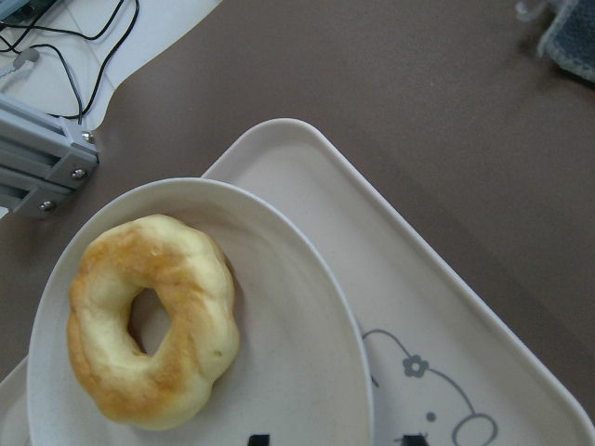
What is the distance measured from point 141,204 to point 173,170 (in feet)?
0.16

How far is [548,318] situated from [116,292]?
0.20 meters

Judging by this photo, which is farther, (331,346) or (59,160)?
(59,160)

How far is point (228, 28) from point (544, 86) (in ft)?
0.62

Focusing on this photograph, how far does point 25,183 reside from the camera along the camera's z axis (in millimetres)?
274

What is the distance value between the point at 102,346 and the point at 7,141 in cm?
13.6

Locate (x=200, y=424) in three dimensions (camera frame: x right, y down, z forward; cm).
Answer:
(-4.8, 9.9, 21.0)

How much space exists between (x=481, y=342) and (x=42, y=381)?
223 mm

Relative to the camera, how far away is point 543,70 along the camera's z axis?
7.63 inches

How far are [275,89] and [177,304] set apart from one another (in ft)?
0.44

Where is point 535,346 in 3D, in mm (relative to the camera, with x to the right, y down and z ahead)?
(95, 50, 172)

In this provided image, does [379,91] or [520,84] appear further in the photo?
[379,91]

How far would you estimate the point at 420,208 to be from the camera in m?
0.20

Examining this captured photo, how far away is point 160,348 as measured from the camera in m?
0.20

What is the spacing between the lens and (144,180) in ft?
0.91

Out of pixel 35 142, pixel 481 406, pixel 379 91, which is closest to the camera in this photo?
pixel 481 406

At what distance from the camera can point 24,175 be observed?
27.1cm

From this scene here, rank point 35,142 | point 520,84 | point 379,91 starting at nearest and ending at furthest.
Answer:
point 520,84
point 379,91
point 35,142

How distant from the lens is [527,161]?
18.8 centimetres

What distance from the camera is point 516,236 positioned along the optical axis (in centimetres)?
18.4

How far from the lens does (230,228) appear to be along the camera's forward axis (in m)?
0.22

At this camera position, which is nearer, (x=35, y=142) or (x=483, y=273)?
(x=483, y=273)

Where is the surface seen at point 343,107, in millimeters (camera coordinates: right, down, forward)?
(24, -61, 231)
